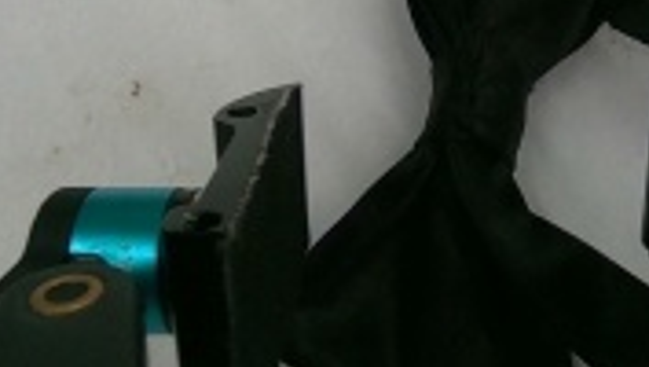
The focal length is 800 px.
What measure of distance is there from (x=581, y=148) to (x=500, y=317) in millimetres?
35

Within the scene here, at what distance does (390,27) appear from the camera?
143 mm

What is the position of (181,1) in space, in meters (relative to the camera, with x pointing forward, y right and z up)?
(0.152, -0.027, 0.035)

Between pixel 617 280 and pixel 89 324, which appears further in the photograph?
pixel 617 280

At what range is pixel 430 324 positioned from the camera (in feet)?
0.374

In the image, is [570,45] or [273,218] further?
[570,45]

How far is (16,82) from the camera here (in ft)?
0.503

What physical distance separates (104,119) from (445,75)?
6.3 cm

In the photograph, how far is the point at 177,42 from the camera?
0.150 meters

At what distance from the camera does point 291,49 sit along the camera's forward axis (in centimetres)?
14.5

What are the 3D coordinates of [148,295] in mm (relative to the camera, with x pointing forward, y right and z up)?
(79, -16, -10)

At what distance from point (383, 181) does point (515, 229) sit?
0.067 feet

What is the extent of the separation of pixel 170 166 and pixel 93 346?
0.080 meters

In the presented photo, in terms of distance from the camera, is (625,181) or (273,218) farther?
(625,181)

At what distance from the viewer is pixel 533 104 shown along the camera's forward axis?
0.134m

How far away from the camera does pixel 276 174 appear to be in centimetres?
8.8

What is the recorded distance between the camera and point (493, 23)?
0.126m
